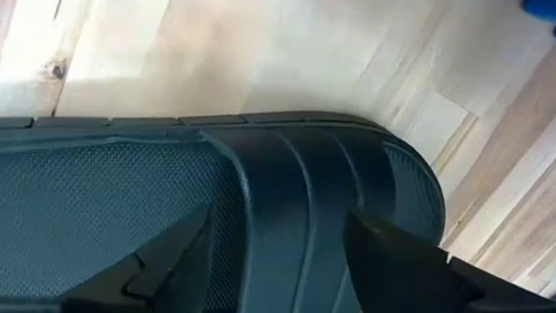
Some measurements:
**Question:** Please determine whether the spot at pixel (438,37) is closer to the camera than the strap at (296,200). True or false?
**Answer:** false

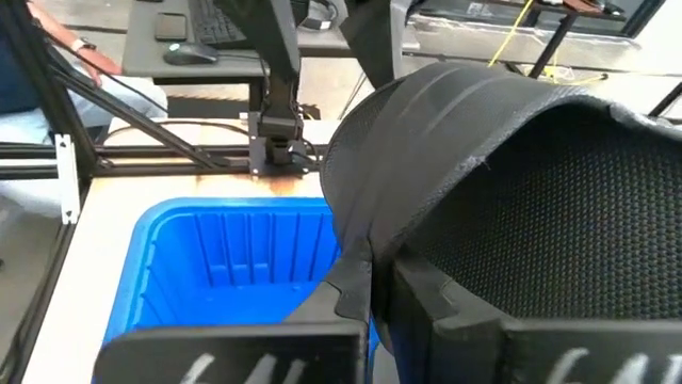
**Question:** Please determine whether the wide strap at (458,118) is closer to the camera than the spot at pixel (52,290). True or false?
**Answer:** true

